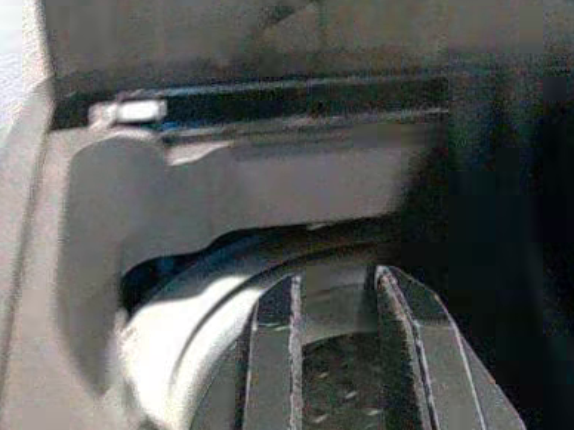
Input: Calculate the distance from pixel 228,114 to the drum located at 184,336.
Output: I'd say 15.8 cm.
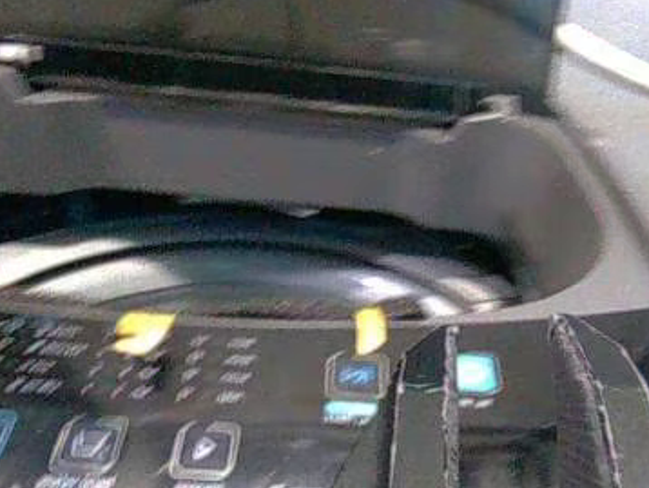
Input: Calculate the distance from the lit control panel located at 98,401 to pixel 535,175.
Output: I'd say 33.0 cm.
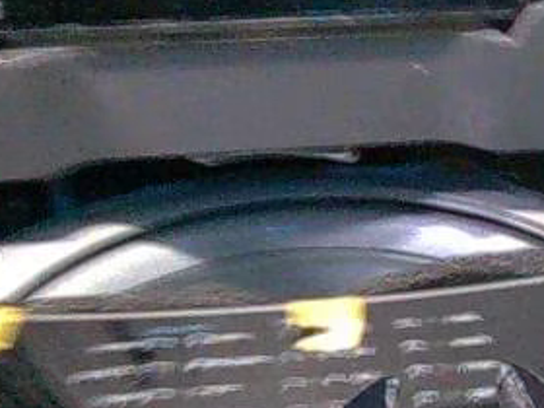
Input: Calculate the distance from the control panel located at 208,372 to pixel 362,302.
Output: I'd say 4.3 cm.
